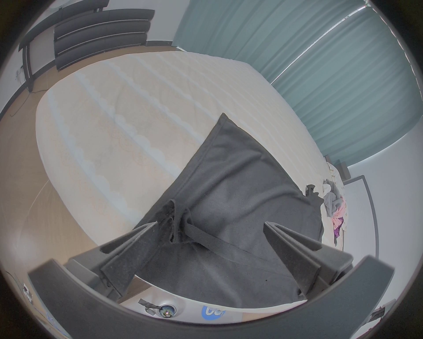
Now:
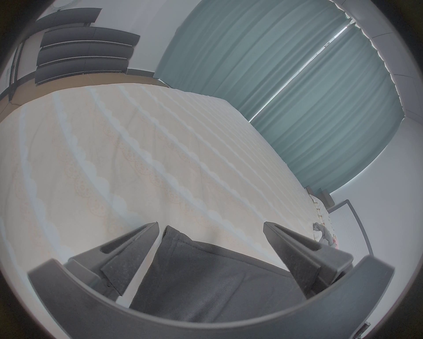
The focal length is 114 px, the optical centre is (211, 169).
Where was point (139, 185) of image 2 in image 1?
[204, 99]
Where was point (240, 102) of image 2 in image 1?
[262, 65]
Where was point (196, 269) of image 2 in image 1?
[235, 135]
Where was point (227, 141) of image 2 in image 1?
[250, 92]
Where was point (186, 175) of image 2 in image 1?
[226, 101]
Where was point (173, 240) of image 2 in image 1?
[224, 120]
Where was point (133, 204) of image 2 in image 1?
[203, 105]
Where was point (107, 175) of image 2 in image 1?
[188, 93]
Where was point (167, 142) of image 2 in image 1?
[212, 85]
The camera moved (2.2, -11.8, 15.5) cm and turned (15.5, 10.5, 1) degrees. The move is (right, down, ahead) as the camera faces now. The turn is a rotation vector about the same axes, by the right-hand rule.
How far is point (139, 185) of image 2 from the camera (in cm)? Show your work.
Same point in image 1: (204, 99)
Lens distortion: too large to triangulate
Estimated depth ≈ 13.1 cm
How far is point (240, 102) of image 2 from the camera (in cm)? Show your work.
Same point in image 1: (262, 65)
Lens distortion: too large to triangulate
Estimated depth ≈ 121.9 cm
